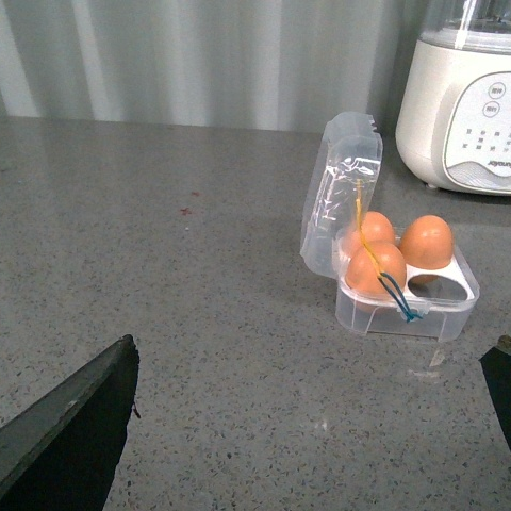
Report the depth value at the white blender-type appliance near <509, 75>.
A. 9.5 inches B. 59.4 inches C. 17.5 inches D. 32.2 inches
C.
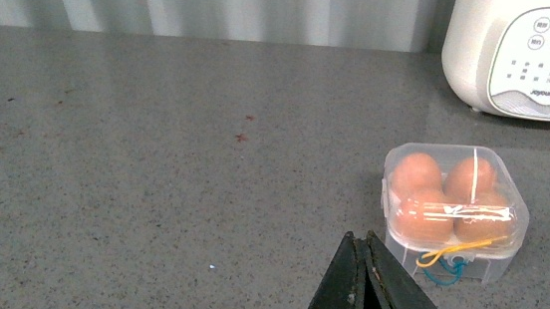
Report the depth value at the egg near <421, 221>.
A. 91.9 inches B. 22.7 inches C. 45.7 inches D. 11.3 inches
D.
